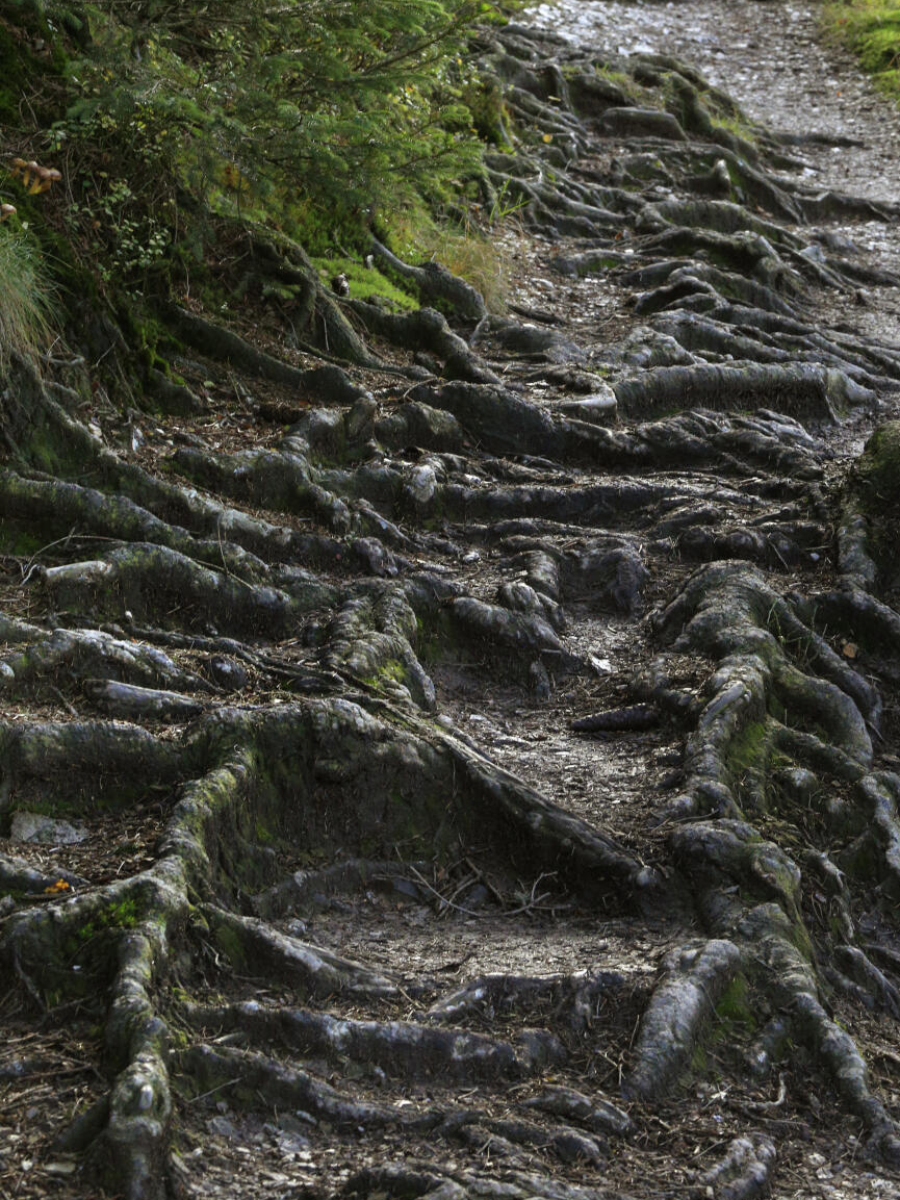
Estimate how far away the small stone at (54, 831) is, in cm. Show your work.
Endpoints: (10, 826), (89, 835)
Physical span ≈ 20.1 cm
Span in pixels = √((89 - 10)² + (835 - 826)²) = 80 px
Focal length ≈ 1410 px
Distance = focal length × physical span / span in pixels = 1410 × 20.1 / 80 = 354.3 cm
